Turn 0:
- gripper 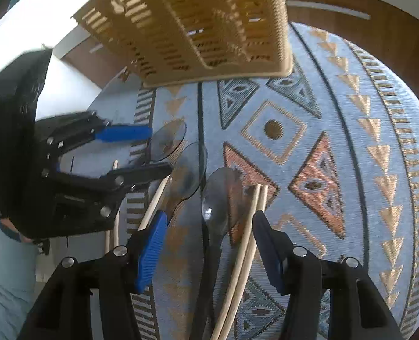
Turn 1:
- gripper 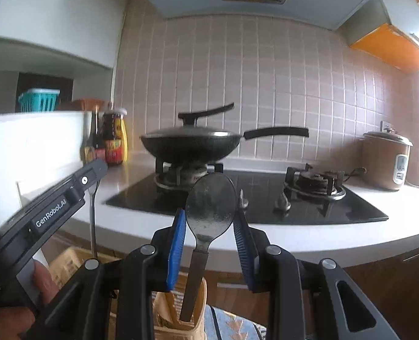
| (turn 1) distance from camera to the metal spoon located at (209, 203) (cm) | 11.7 |
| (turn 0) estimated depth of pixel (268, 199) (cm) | 13.4 |
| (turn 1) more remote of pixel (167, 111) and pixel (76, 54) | pixel (167, 111) |
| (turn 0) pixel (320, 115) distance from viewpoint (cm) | 13.6 |
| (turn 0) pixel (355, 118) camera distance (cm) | 12.3 |
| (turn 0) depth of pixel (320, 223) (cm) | 11.5 |
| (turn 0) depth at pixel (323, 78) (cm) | 14.3 |
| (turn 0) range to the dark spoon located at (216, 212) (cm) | 14.6 |
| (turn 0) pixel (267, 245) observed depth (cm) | 8.8 |
